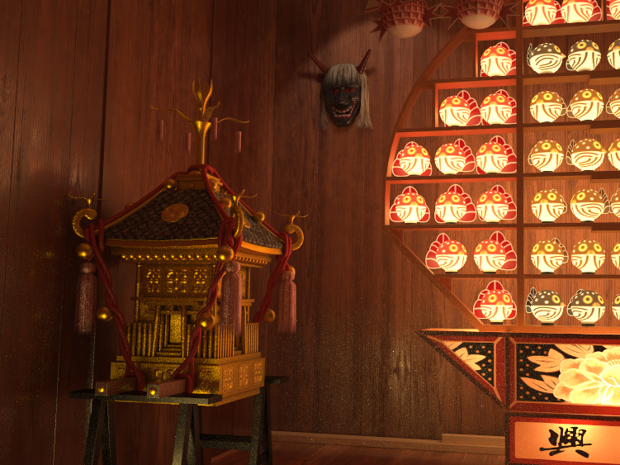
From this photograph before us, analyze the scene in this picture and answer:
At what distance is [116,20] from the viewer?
268 cm

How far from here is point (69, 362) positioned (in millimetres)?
2419

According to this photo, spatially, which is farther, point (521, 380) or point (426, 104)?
point (426, 104)

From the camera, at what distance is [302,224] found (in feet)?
13.4

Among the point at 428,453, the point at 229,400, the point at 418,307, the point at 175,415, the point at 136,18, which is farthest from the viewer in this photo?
the point at 418,307

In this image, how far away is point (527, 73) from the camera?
376 centimetres

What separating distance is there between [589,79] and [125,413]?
7.71 feet

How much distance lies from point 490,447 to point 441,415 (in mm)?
317

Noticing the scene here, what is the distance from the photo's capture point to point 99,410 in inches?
89.0

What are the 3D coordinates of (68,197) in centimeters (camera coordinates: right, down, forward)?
(-77, -11, 243)

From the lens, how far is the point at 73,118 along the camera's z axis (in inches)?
96.5

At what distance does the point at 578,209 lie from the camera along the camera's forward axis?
3.03 m

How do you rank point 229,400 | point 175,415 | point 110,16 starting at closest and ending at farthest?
point 229,400
point 110,16
point 175,415

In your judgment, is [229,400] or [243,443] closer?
[229,400]

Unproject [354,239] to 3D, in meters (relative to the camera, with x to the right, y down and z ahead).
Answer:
(0.24, 0.04, 3.97)

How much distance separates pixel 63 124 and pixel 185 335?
776 mm

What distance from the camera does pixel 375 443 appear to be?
3704 mm

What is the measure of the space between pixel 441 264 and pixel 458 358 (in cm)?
44

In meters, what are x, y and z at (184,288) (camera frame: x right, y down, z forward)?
(-0.41, 0.18, 2.43)

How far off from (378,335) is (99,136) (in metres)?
1.90

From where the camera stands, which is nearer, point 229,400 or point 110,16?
point 229,400

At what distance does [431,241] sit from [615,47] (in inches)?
52.7

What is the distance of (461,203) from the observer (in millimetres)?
3194
